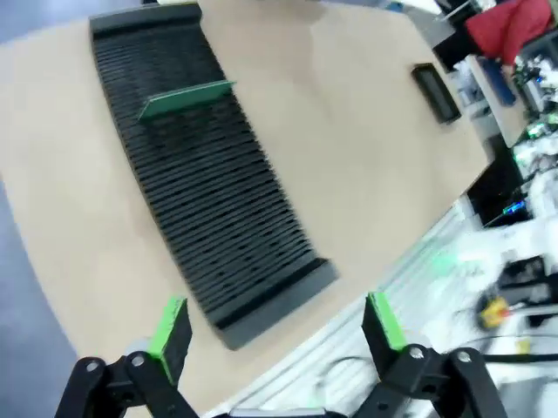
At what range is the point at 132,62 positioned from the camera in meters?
0.37

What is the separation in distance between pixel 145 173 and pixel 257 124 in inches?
7.58

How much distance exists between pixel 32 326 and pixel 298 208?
1063mm

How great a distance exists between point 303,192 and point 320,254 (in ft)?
0.32

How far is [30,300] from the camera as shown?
852 millimetres

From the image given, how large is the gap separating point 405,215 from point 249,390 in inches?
17.62

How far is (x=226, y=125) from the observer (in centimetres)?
41.9

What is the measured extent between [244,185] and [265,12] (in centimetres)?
38.3

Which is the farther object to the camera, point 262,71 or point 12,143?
point 262,71

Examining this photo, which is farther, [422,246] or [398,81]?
[422,246]

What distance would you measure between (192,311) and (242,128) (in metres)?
0.26

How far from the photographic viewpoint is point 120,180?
349mm

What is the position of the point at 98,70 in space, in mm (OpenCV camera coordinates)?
(-243, -194, 349)

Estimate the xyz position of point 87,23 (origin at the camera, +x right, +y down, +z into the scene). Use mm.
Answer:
(-297, -297, 363)

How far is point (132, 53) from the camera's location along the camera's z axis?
373mm

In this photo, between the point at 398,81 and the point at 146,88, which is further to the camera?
the point at 398,81

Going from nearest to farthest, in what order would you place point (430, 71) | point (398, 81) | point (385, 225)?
point (385, 225)
point (398, 81)
point (430, 71)

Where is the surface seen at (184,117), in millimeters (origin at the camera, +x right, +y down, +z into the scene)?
(-125, -129, 395)

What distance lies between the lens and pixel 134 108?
14.37 inches

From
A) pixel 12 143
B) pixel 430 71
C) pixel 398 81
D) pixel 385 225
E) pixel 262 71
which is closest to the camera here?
pixel 12 143

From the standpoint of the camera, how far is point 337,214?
50.4cm

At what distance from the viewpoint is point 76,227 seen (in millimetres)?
318

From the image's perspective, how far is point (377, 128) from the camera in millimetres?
603
